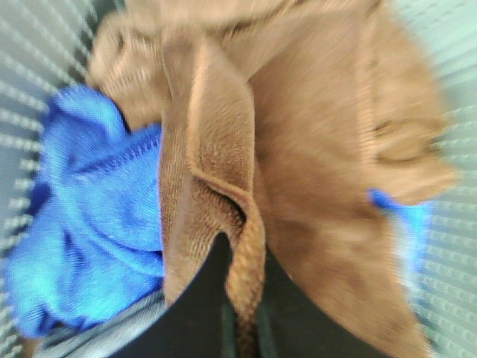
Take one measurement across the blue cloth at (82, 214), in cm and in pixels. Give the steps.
Real span ≈ 13.7 cm
Endpoints: (80, 86), (84, 328)
Span in the image = √((84 − 80)² + (328 − 86)²) = 242 px
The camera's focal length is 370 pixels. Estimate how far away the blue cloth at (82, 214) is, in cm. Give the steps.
Depth = focal length × real span / span in the image = 370 × 13.7 / 242 = 20.9 cm
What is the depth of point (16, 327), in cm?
20.6
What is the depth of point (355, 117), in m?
0.234
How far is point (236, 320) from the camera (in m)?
0.074
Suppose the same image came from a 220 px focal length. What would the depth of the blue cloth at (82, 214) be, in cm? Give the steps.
Depth = focal length × real span / span in the image = 220 × 13.7 / 242 = 12.5 cm
